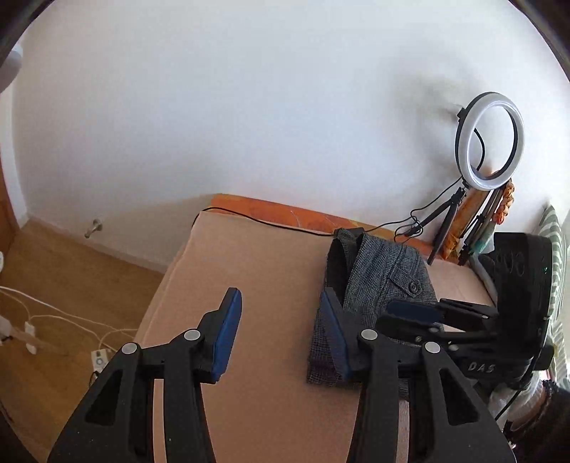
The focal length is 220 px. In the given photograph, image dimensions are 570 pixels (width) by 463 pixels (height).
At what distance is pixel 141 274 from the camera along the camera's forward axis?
0.653 m

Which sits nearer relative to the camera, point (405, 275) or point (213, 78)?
point (405, 275)

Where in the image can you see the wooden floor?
(71, 278)

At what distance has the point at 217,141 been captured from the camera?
16.74 inches

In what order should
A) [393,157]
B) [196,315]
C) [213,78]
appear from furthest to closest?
[393,157]
[213,78]
[196,315]

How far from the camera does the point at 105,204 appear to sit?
0.532 metres

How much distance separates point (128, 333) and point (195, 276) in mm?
440

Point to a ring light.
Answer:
[490, 140]

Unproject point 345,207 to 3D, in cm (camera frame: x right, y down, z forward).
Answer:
(15.3, -6.9, 50.2)

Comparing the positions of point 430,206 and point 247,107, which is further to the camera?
point 430,206

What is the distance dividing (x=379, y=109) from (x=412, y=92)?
8.9 cm

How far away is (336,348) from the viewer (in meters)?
0.085

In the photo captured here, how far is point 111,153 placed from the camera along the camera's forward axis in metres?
0.436

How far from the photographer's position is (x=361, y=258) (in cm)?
29.9

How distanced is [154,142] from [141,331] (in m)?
0.424

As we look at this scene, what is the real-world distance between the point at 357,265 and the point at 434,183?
35.7 cm

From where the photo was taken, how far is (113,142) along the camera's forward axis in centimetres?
41.7

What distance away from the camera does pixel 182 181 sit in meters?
0.485

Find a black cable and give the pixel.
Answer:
[267,223]

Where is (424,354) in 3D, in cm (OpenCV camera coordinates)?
(5.5, 4.5, 6.3)
